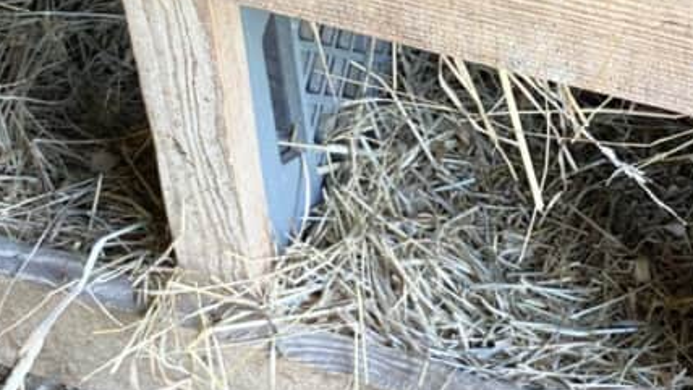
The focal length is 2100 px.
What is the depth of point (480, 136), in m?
1.234
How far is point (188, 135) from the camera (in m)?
1.046
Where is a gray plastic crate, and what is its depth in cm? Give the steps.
Pixel: (301, 104)
Endpoints: (284, 243), (313, 23)
Apparent size = √((313 - 284)² + (243 - 23)²) = 222 px
Physical size ≈ 12.1 cm
Distance from the camera = focal length · physical size / apparent size = 2100 · 12.1 / 222 = 114.5 cm
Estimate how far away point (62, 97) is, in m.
1.253
